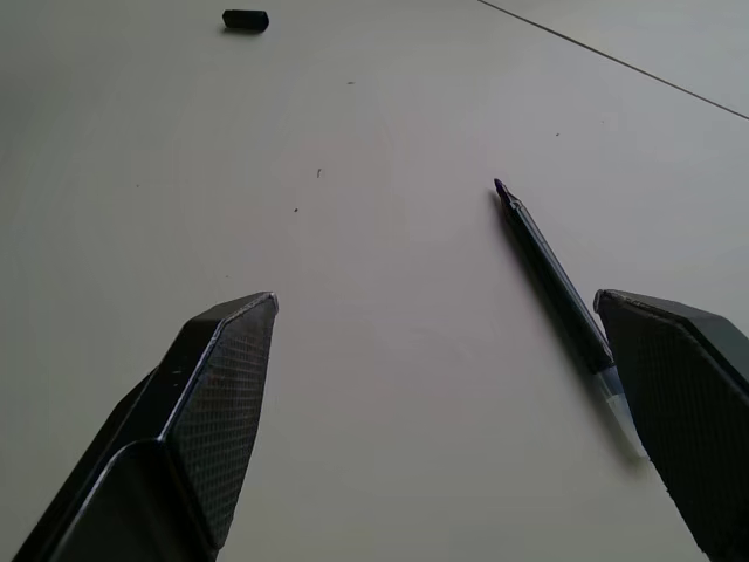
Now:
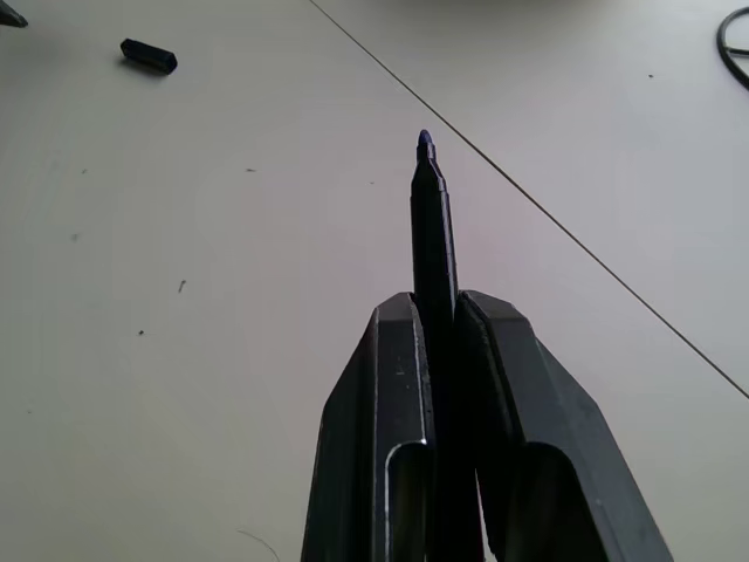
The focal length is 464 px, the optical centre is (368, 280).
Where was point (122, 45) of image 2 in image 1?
[223, 15]
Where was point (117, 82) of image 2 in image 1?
[225, 45]
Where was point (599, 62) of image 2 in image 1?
out of view
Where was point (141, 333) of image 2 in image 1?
[293, 208]
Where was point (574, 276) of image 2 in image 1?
[650, 108]
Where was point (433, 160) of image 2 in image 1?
on the gripper
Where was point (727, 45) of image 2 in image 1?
out of view
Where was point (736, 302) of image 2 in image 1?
out of view
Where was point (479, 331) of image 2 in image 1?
on the gripper
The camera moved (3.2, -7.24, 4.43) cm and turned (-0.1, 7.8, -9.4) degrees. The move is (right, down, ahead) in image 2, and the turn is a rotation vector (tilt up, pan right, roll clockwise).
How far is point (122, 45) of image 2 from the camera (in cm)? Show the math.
Same point in image 1: (223, 15)
Lens distortion: small
Without the rotation = (223, 15) rotated by (0.1, -7.8, 9.4) degrees = (199, -25)
Shift in x = 199 - 122 = 77 px
Pixels from centre = 199 - 368 = -169 px
Depth = (focal length * move right - pixels from centre * move ahead) / shift = (464 * 3.2 - (-169) * 4.43) / 77 = (1484.8 - (-748.67)) / 77 = 2233.47 / 77 = 29.0 cm
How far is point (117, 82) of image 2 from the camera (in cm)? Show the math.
Same point in image 1: (225, 45)
Lens distortion: small
Without the rotation = (225, 45) rotated by (0.1, -7.8, 9.4) degrees = (196, 6)
Shift in x = 196 - 117 = 79 px
Pixels from centre = 196 - 368 = -172 px
Depth = (focal length * move right - pixels from centre * move ahead) / shift = (464 * 3.2 - (-172) * 4.43) / 79 = (1484.8 - (-761.96)) / 79 = 2246.76 / 79 = 28.4 cm
